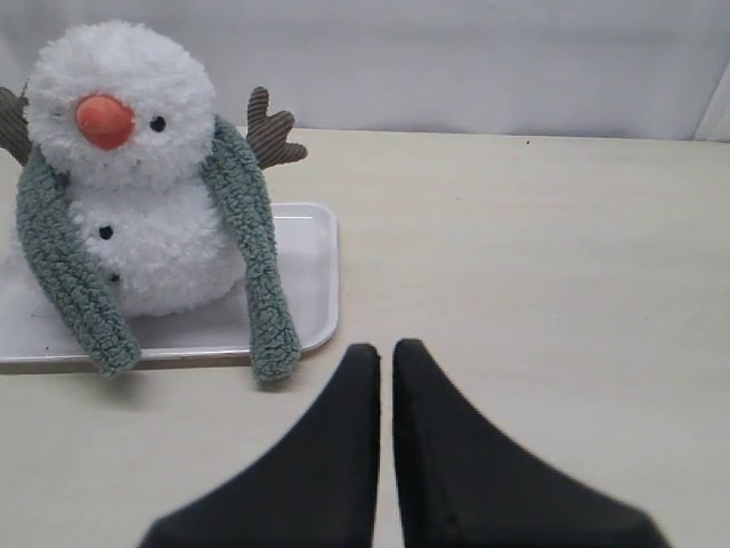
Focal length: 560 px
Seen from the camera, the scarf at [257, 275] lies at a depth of 35.2 cm.
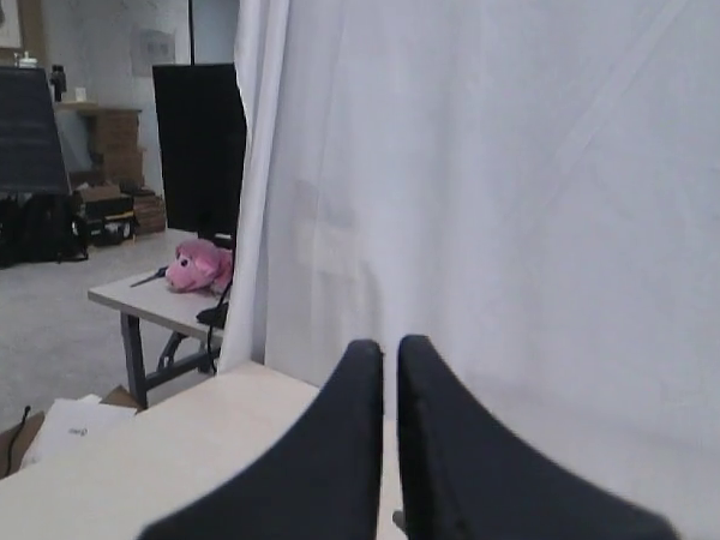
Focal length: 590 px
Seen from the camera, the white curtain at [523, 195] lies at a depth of 75.3 cm.
